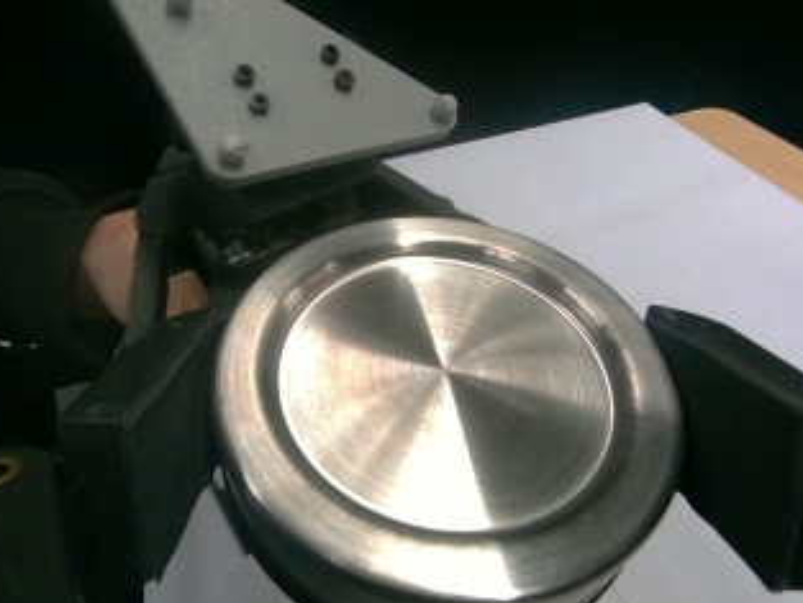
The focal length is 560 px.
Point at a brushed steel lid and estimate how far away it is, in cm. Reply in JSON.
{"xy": [447, 404], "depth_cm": 7.8}
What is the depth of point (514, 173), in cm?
47.6
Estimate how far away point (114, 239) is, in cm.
22.5
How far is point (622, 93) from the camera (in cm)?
114.8
